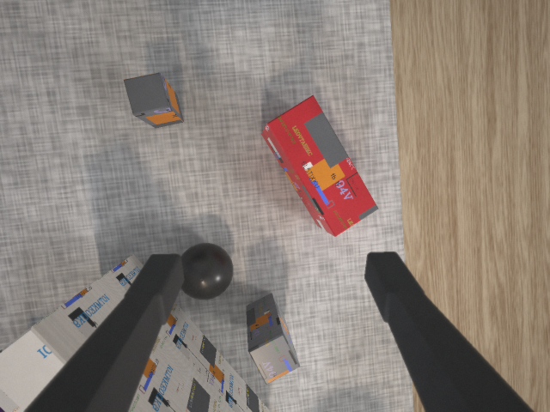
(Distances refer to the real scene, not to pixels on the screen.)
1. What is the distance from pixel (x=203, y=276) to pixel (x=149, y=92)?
roughly 0.116m
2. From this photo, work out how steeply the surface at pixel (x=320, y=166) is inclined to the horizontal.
roughly 0°
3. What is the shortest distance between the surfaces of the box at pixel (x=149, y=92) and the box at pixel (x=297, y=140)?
roughly 0.057m
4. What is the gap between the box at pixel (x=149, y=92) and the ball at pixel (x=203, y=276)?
roughly 0.087m
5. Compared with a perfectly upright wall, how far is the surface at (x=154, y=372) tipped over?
roughly 0°
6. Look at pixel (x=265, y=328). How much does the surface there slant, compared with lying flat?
roughly 90°
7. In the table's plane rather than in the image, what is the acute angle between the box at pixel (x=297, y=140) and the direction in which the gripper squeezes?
roughly 59°
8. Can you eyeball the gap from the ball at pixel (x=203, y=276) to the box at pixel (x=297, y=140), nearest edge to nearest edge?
roughly 0.068m
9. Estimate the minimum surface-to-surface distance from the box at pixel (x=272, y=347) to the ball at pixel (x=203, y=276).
roughly 0.026m
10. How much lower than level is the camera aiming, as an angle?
roughly 82°
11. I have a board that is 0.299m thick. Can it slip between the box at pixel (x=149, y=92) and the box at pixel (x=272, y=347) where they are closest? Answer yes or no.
no
